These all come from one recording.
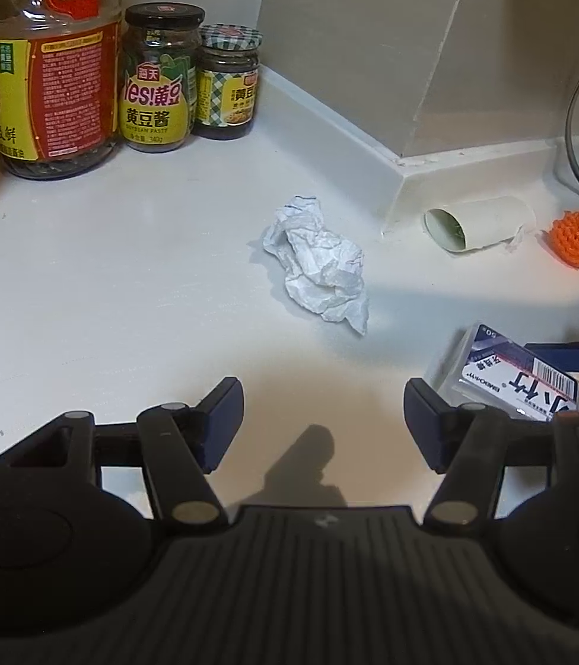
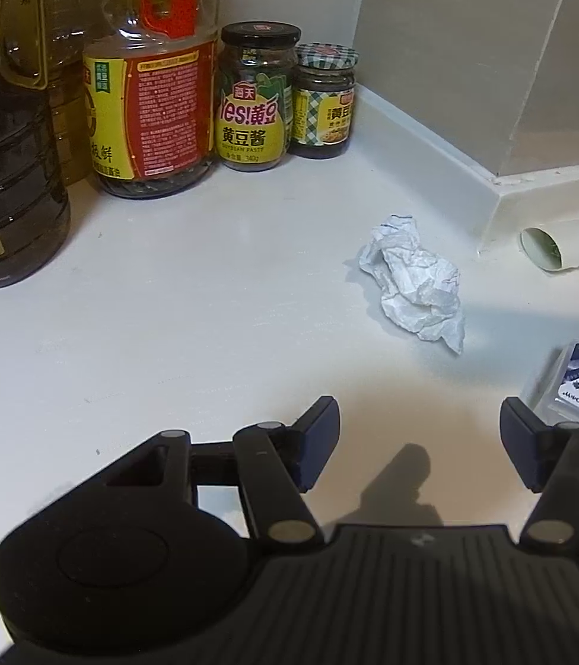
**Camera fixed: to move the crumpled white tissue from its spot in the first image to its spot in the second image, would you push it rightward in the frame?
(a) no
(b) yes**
b

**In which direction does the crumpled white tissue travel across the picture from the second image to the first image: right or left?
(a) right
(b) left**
b

